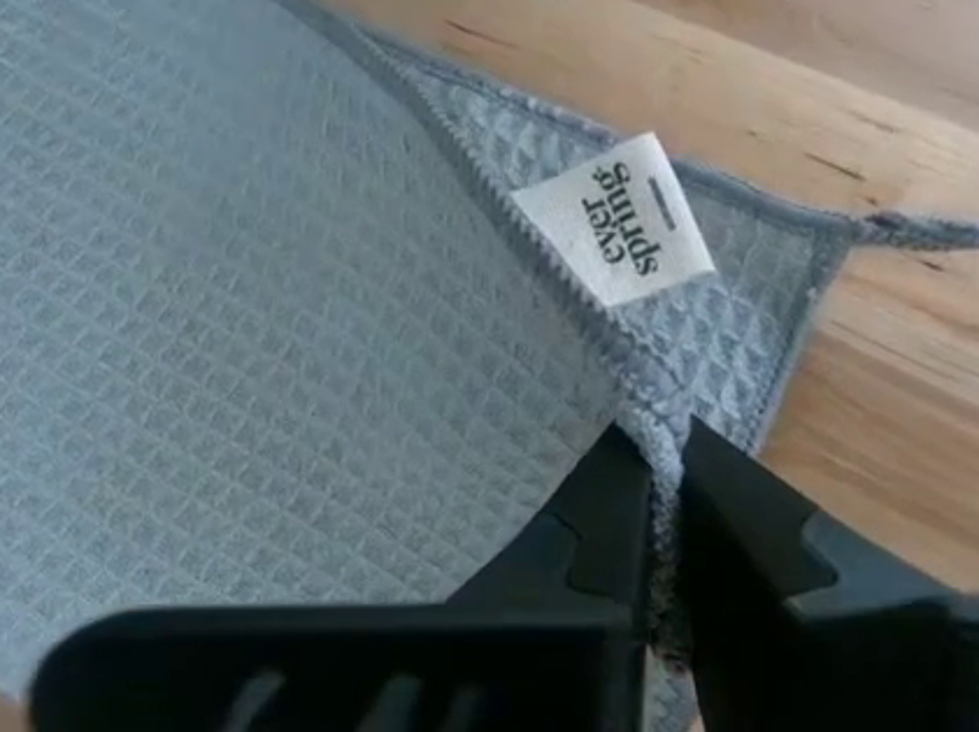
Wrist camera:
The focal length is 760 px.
Judging by eye, the white tag seen at column 624, row 221 is 0.169 m from the camera.
Judging by eye, the grey towel seen at column 182, row 296 is 0.180 m from the camera.
The real width of the white tag seen at column 624, row 221 is roughly 0.030 m.
